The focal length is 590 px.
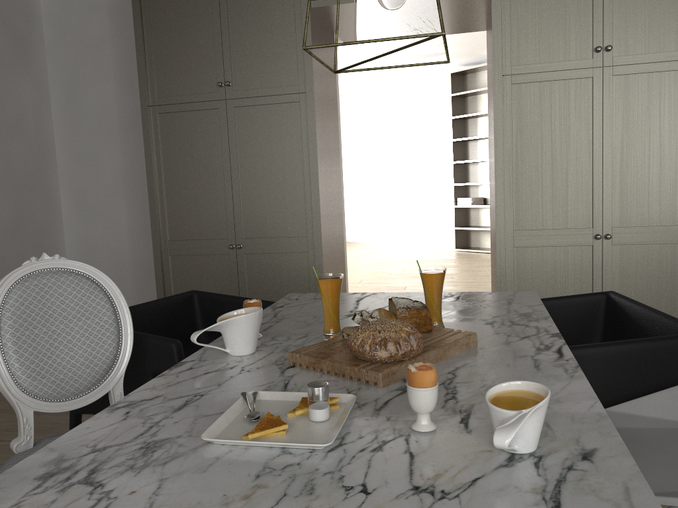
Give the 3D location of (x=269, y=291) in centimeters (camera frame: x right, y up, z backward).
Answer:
(-40, -22, -343)

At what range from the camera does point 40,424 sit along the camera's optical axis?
8.36 feet

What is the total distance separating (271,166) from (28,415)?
2139 mm

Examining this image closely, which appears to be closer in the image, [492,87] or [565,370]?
[565,370]

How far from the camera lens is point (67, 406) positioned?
4.88 feet

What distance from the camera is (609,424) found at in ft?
2.96

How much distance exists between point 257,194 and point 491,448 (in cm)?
269

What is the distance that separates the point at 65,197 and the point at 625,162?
11.9ft

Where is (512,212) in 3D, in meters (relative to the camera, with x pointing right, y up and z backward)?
(0.90, 0.22, -3.07)

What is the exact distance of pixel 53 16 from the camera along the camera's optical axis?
407 centimetres

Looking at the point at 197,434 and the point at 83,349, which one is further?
the point at 83,349

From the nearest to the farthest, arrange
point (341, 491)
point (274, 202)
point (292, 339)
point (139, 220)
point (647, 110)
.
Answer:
point (341, 491) → point (292, 339) → point (647, 110) → point (274, 202) → point (139, 220)

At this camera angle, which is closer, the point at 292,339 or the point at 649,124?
the point at 292,339

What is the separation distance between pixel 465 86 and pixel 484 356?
7.29 meters

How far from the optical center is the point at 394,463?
0.81m

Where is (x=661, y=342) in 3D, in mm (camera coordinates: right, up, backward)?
(742, -204, -1352)

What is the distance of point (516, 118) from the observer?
301 cm

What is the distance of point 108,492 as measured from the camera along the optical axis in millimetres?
771

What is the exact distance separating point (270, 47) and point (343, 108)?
6.86m

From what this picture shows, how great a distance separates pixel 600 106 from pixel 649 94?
0.76 ft

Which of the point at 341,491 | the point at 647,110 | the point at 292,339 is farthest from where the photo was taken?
the point at 647,110

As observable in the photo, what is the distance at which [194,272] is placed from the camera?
3516mm

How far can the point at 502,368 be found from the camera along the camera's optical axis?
1.19 m
